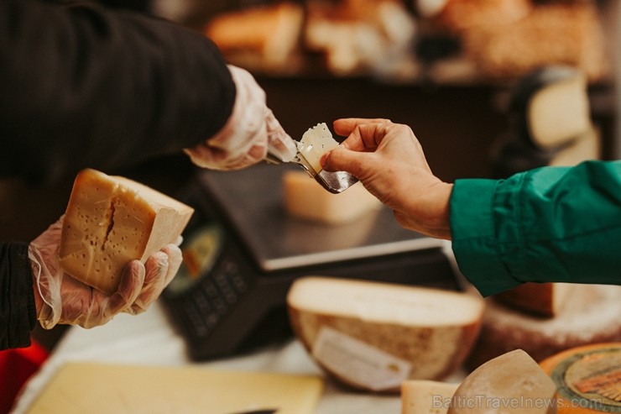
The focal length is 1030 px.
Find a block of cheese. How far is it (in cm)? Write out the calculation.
Location: (383, 330)
Edge pixels: (290, 320), (473, 338)
Size in pixels = √((473 - 290)² + (338 - 320)²) = 184 px
Actual size ≈ 22.5 cm
Depth = focal length · actual size / size in pixels = 1030 · 22.5 / 184 = 126.0 cm
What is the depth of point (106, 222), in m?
1.082
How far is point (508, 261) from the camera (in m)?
0.938
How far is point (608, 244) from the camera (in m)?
0.914
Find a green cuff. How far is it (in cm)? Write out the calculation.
Location: (477, 236)
Edge pixels: (465, 179), (490, 294)
Size in pixels = √((490 - 465)² + (294 - 179)²) = 118 px
Actual size ≈ 10.8 cm
Depth = focal length · actual size / size in pixels = 1030 · 10.8 / 118 = 94.3 cm
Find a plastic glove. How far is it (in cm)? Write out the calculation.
Location: (86, 297)
Edge pixels: (33, 287), (171, 279)
Size in pixels = √((171 - 33)² + (287 - 279)²) = 138 px
Actual size ≈ 14.6 cm
Depth = focal length · actual size / size in pixels = 1030 · 14.6 / 138 = 109.0 cm
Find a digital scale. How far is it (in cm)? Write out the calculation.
Location: (273, 257)
Edge pixels: (167, 287), (439, 242)
Size in pixels = √((439 - 167)² + (287 - 242)²) = 276 px
Actual size ≈ 38.4 cm
Depth = focal length · actual size / size in pixels = 1030 · 38.4 / 276 = 143.3 cm
